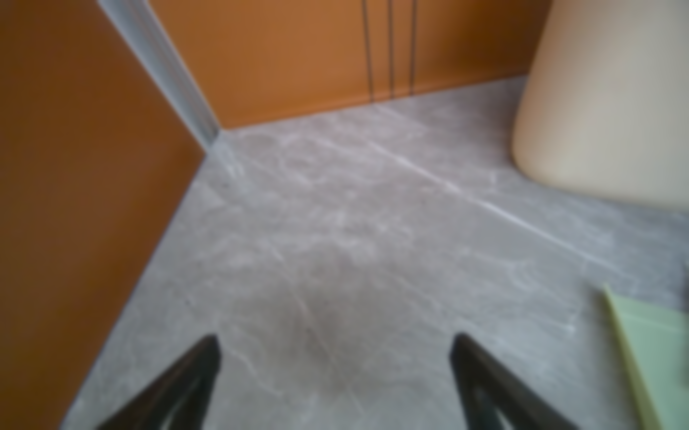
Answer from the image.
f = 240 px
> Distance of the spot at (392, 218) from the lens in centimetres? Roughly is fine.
28
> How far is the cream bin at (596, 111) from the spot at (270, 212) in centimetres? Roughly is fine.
33
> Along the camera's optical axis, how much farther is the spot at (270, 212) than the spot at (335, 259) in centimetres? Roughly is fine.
6
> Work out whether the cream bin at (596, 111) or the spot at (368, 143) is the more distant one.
spot at (368, 143)
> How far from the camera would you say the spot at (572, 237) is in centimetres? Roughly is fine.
22
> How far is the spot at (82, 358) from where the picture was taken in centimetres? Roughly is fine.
27
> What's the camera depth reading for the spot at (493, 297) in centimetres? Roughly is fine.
21
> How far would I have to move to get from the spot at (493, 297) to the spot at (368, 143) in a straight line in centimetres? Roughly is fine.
25
